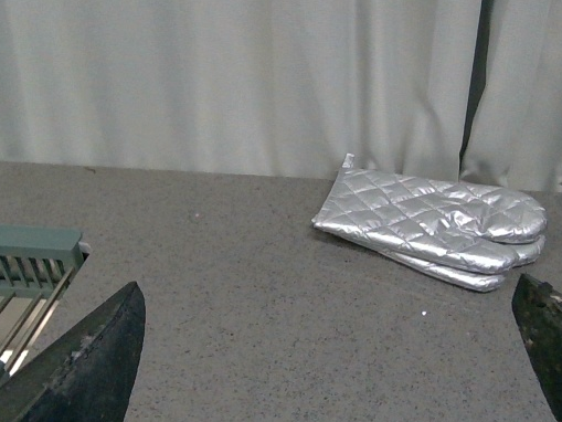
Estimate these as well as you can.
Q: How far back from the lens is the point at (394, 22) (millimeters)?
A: 541mm.
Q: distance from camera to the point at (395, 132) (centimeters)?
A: 61.8cm.
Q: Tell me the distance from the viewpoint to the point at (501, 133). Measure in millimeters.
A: 597mm.
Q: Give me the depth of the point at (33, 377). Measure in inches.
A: 2.7in.
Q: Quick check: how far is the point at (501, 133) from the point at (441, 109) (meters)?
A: 0.095m.
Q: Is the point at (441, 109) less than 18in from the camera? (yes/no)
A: No.
